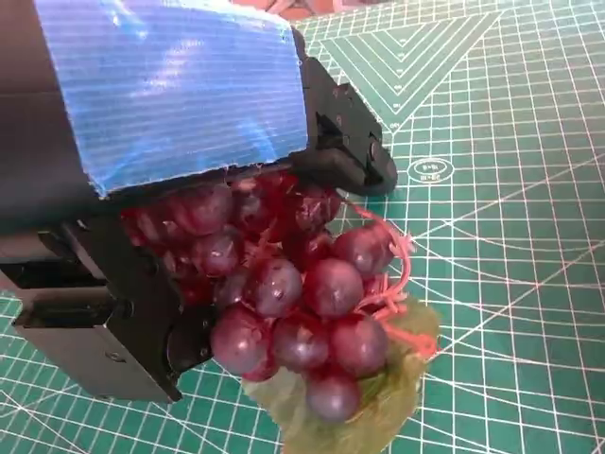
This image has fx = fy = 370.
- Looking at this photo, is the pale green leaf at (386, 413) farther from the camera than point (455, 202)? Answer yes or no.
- no
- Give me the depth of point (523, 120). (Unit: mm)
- 179 millimeters
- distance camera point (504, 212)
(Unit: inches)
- 6.0 inches
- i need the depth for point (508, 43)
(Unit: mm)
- 221 millimeters
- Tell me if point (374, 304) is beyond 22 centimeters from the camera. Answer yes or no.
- no
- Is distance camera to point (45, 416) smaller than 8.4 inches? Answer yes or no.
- yes
